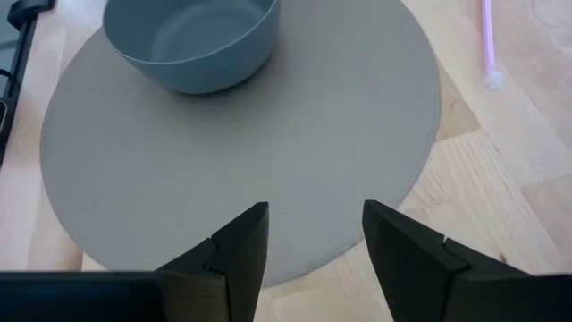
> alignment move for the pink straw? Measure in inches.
right: 6.7 and up: 1.5
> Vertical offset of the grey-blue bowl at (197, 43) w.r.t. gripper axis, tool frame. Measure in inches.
up: 2.7
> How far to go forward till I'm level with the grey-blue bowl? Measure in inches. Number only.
9.5
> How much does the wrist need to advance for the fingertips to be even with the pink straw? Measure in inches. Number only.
6.4
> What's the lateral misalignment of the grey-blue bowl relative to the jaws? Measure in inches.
left: 4.2
